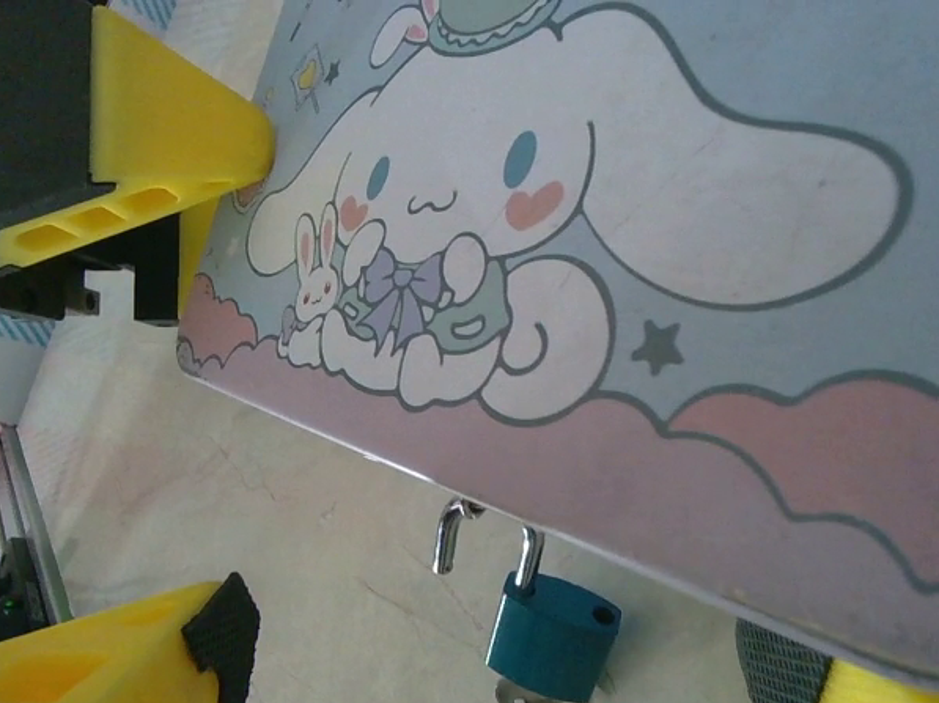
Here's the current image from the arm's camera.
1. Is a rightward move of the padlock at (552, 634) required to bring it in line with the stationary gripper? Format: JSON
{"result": false}
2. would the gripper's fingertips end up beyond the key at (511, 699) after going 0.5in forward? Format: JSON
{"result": false}
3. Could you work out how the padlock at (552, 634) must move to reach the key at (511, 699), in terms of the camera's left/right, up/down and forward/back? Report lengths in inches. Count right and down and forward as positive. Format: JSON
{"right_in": -0.3, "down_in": 1.0, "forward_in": 0.9}
